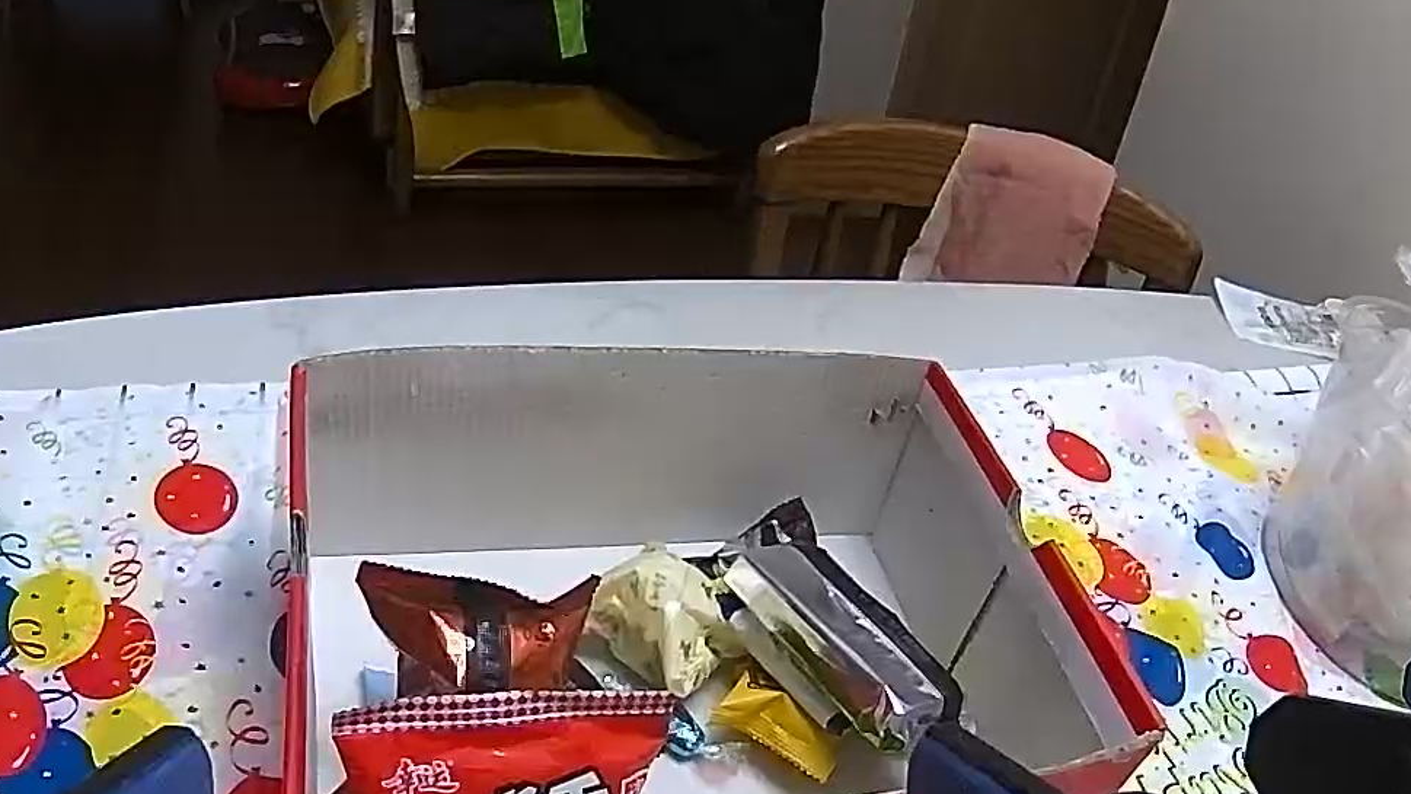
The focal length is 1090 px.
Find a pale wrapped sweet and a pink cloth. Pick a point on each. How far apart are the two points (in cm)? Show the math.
Pale wrapped sweet: at (655, 621), depth ≈ 41.8 cm
Pink cloth: at (998, 220), depth ≈ 93.3 cm
Offset in the image plane ≈ 46.8 cm
Depth offset = 93.3 - 41.8 = 51.5 cm
Straight-line distance = sqrt(offset in the image plane^2 + depth offset^2) = sqrt(46.8^2 + 51.5^2) = 69.6 cm
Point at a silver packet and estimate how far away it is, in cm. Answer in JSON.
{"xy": [830, 635], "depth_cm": 40.1}
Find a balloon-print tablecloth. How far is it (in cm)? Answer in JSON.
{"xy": [22, 584], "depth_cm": 44.7}
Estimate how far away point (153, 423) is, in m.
0.538
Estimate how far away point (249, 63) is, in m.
2.539
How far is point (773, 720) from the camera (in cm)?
41.5
